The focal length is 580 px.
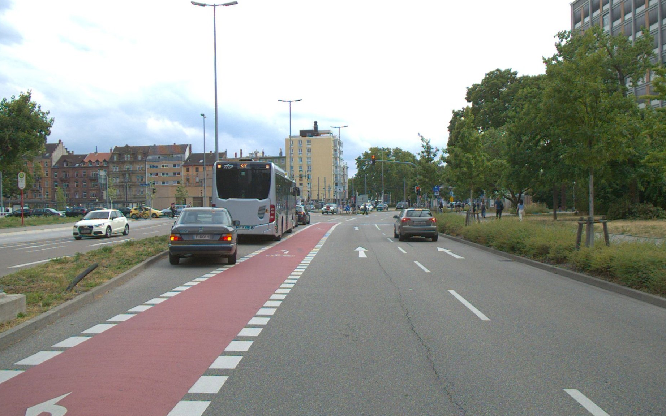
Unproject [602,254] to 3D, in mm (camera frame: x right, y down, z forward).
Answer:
(5581, 924, 12000)

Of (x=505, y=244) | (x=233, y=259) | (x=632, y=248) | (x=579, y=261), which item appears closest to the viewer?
(x=632, y=248)

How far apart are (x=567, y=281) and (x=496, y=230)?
28.6 ft

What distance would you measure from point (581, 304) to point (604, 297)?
39.9 inches

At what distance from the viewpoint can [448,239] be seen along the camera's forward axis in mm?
27369

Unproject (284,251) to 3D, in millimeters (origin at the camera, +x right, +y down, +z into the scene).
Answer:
(-1639, 1407, 19975)

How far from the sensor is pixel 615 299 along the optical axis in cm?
960

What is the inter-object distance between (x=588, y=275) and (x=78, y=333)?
9774 millimetres

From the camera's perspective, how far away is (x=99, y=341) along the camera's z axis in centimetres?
657

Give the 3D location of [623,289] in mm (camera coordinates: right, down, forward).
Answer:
(5270, 1411, 10531)

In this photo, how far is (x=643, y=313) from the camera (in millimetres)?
8339

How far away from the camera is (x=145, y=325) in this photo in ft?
24.5

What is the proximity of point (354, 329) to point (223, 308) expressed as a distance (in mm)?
2368

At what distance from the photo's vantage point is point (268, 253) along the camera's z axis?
62.4ft

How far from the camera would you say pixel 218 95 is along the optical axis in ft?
109

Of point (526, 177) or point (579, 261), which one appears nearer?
point (579, 261)

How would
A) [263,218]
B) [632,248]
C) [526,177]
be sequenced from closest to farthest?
[632,248] → [263,218] → [526,177]

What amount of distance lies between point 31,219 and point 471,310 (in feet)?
156

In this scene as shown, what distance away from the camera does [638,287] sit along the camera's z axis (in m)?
10.2

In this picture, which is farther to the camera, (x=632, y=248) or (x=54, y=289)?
(x=632, y=248)

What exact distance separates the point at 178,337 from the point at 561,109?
10716 mm

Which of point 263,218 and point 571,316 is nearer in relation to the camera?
point 571,316

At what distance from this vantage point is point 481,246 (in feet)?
72.1
